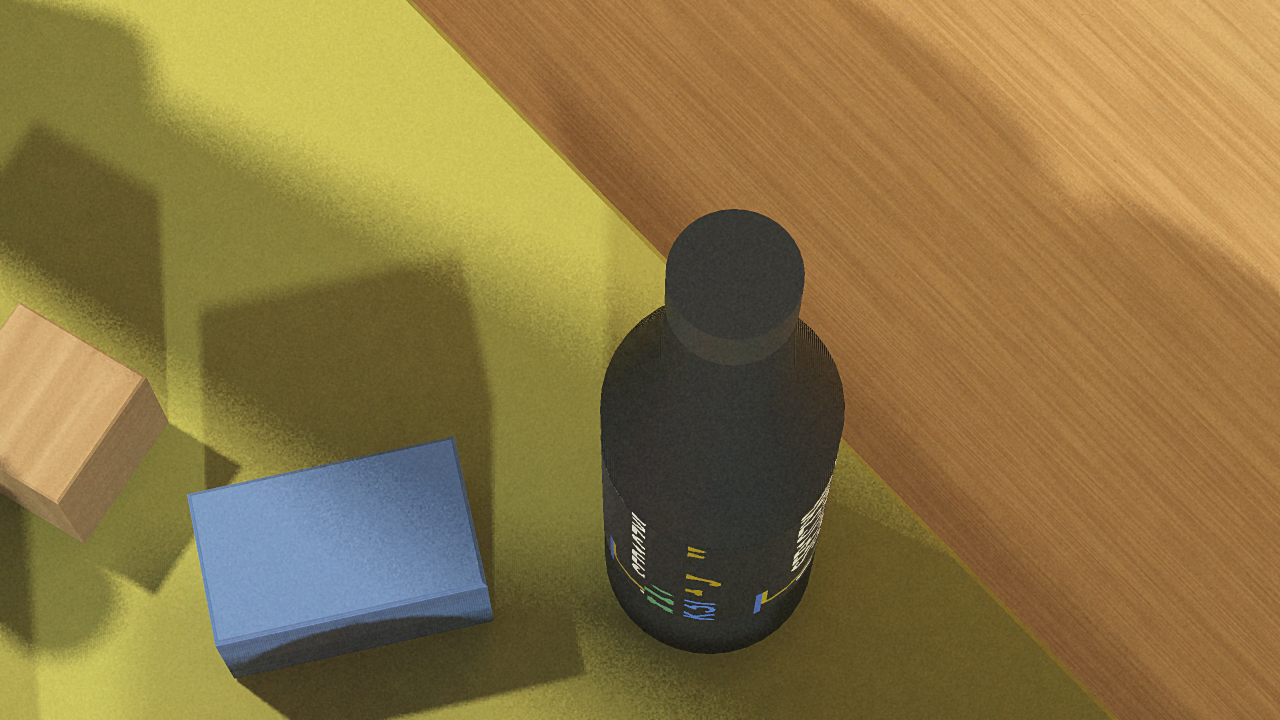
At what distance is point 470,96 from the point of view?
0.896m

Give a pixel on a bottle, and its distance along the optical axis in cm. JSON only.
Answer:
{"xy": [719, 441], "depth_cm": 68.4}

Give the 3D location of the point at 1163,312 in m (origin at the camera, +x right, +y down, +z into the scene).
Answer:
(0.177, -0.016, 0.995)

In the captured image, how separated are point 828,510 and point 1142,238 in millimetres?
178

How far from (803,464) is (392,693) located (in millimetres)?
186

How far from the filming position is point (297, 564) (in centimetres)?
80.5

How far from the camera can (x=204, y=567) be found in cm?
80.4

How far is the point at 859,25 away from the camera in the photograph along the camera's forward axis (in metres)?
1.035

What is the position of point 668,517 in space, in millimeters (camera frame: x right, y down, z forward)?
(7, 38, 715)

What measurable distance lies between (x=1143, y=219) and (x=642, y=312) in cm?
18.5

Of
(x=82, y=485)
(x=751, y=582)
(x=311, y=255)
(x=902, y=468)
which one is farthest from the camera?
(x=902, y=468)

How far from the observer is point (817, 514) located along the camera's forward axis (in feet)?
2.468

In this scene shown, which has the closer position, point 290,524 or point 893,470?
point 290,524

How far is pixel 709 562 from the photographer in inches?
29.28

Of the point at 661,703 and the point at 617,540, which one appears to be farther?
the point at 661,703

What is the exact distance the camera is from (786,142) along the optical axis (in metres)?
1.184

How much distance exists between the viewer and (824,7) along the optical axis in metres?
1.049

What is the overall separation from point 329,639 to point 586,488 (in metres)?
0.090
